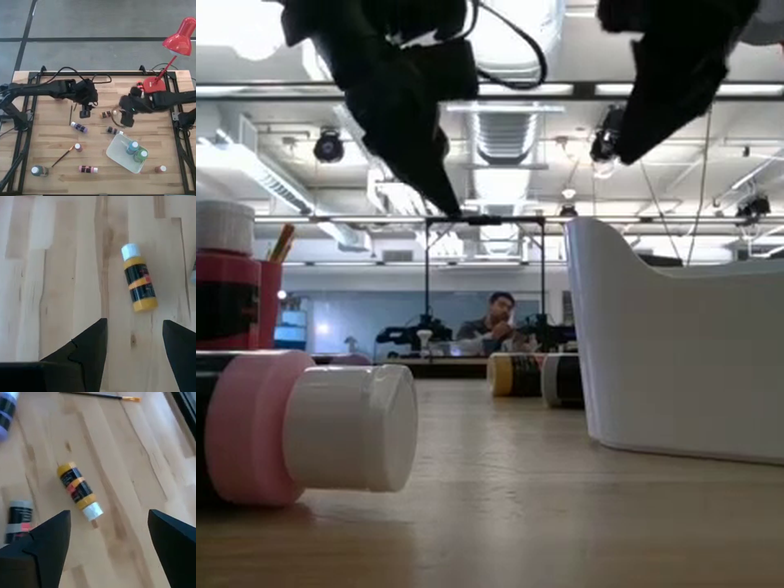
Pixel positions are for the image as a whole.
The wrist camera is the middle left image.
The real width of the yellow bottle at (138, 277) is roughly 3.2 cm.
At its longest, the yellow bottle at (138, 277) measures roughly 10.2 cm.
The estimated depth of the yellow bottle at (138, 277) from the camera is 24.2 cm.
